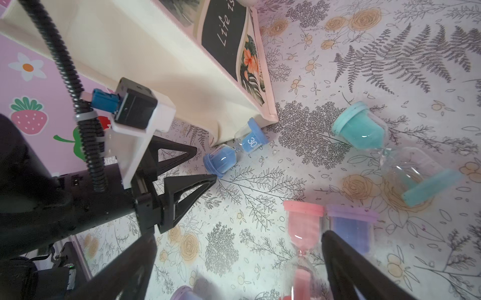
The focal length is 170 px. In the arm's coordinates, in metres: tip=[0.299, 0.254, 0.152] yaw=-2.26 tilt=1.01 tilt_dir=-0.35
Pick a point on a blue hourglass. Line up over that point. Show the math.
Blue hourglass: pixel (234, 153)
Spot straight below the gripper: (291, 240)
Offset right in the picture ~ -0.069 m
Offset up in the picture ~ 0.113 m
Picture right, in the arm's axes = (cos(yaw), sin(yaw)) = (cos(-2.26), sin(-2.26)) = (-0.636, -0.772)
Picture up, in the arm's axes = (-sin(yaw), cos(yaw)) = (0.772, -0.636)
Move = offset right * picture right + offset up * picture up = -0.069 * (-0.636, -0.772) + 0.113 * (0.772, -0.636) = (0.131, -0.019) m
New position = tip + move = (0.299, 0.254) + (0.131, -0.019) = (0.430, 0.235) m
Length of the move = sqrt(0.131**2 + (-0.019)**2) = 0.132 m
Lined up before the move (within 0.02 m)? 0.132 >= 0.02, so no
